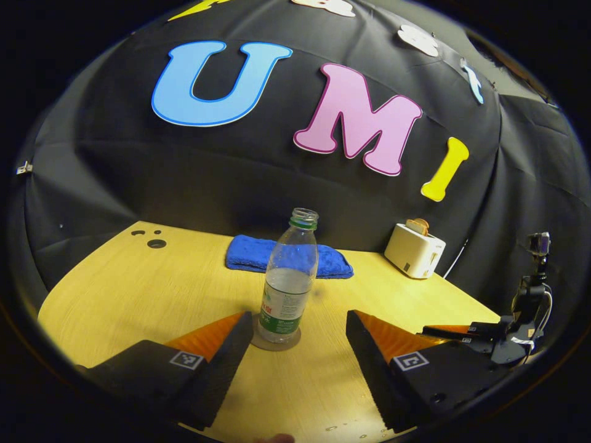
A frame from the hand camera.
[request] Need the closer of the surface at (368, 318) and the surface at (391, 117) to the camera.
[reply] the surface at (368, 318)
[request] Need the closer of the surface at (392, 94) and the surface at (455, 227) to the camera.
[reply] the surface at (392, 94)
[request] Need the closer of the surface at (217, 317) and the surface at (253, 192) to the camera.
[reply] the surface at (217, 317)
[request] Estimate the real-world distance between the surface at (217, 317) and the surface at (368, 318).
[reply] 23.9 centimeters
